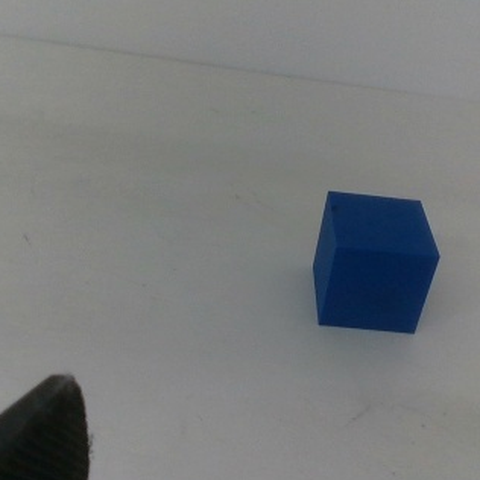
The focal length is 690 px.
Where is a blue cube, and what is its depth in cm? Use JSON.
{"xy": [375, 260], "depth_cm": 33.1}
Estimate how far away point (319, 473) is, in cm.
28.6
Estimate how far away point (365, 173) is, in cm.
50.0
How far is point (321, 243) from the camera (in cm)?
36.6
